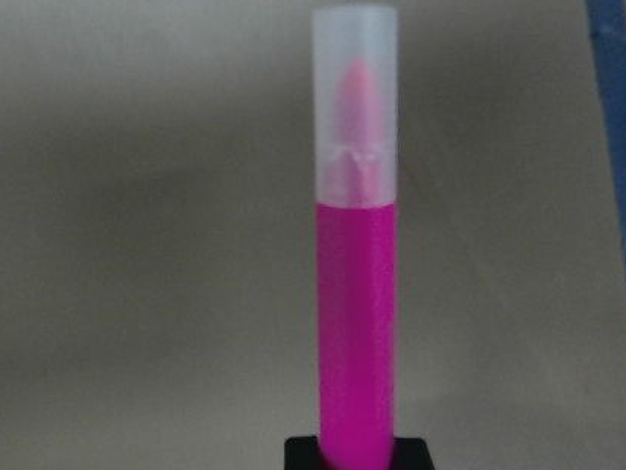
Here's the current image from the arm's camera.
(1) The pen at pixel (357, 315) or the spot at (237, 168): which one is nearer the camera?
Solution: the pen at pixel (357, 315)
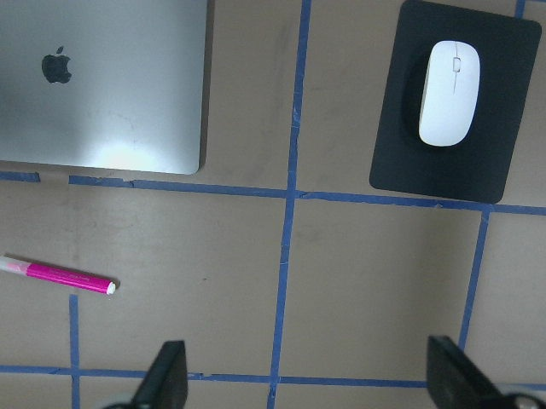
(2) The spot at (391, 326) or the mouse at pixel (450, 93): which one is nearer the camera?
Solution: the mouse at pixel (450, 93)
